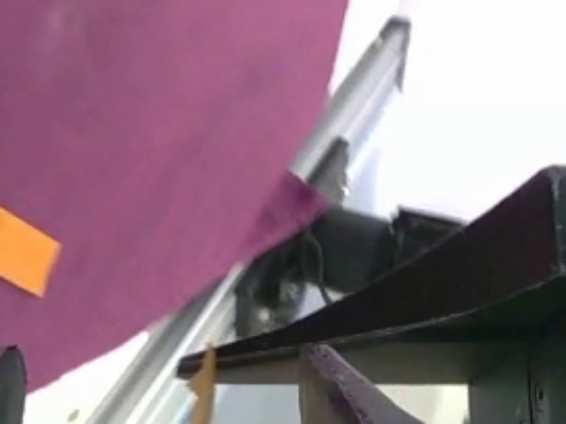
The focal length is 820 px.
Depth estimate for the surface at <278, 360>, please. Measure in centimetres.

19.9 cm

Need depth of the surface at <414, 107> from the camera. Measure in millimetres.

854 mm

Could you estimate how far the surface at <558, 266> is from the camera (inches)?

5.5 in

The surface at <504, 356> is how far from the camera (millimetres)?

189 mm

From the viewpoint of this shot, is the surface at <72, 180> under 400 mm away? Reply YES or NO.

YES

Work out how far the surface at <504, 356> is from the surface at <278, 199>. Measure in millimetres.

376 mm

